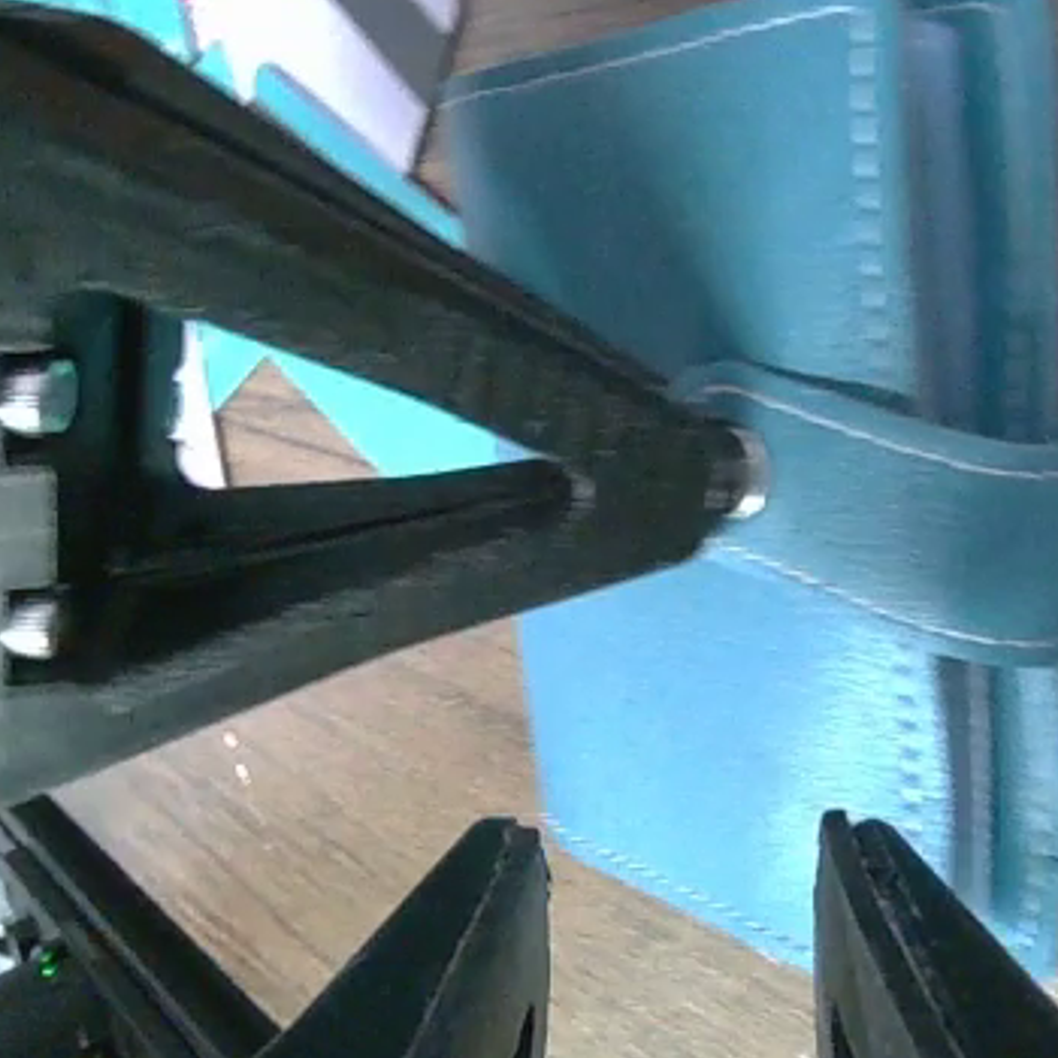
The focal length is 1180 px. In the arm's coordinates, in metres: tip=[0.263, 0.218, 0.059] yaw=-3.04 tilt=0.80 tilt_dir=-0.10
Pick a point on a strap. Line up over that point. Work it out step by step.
Strap: pixel (953, 536)
Going straight down, the gripper lands at: (934, 733)
Gap right in the image ≈ 0.003 m
Gap up in the image ≈ 0.023 m
Image right, in the arm's axes = (cos(yaw), sin(yaw)) = (cos(-3.04), sin(-3.04)) = (-0.995, -0.101)
Image up, in the arm's axes = (-sin(yaw), cos(yaw)) = (0.101, -0.995)
Move = gap right × image right + gap up × image up = 0.003 × (-0.995, -0.101) + 0.023 × (0.101, -0.995) = (-0.001, -0.023) m
Goal = tip + move = (0.263, 0.218) + (-0.001, -0.023) = (0.262, 0.195) m
Distance to move = √((-0.001)² + (-0.023)²) = 0.023 m
Lined up before moving (within 0.02 m)? 0.023 ≥ 0.02, so no
